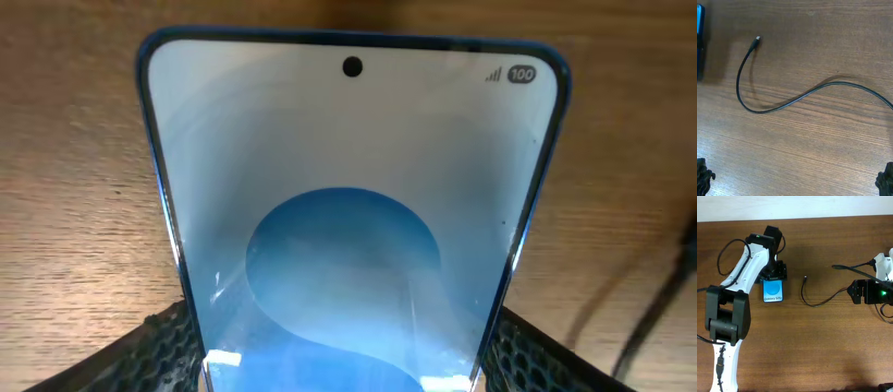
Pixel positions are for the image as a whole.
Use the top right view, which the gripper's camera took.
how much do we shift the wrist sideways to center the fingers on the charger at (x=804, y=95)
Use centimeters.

1.1 cm to the right, roughly.

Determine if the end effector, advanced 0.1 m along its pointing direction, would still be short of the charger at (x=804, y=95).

Yes

